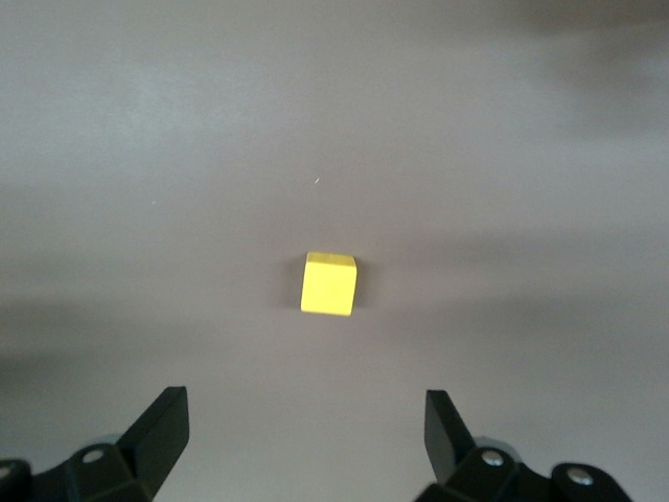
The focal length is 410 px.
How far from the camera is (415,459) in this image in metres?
0.488

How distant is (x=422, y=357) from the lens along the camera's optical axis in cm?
45.8

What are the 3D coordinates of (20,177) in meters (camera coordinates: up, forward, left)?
(0.079, 0.418, 0.331)

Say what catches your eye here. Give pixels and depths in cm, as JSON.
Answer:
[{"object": "yellow block", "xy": [329, 282], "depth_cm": 39.1}]

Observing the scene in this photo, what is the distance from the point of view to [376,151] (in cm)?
41.0

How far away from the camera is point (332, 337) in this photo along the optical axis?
45.4 cm

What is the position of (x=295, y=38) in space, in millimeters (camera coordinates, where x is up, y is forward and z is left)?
(207, 387, 40)

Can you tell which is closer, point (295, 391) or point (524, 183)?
point (524, 183)

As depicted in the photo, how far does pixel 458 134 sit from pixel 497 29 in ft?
0.334

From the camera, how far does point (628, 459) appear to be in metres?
0.484

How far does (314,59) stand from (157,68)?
155 millimetres

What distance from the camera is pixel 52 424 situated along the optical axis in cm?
48.2

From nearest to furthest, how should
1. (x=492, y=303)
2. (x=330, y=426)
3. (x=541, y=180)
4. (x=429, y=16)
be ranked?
(x=429, y=16) < (x=541, y=180) < (x=492, y=303) < (x=330, y=426)

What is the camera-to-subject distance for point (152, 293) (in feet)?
1.459

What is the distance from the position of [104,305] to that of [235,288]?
151 mm

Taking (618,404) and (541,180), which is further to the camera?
(618,404)

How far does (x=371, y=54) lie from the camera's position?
1.279 ft

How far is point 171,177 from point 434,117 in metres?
0.274
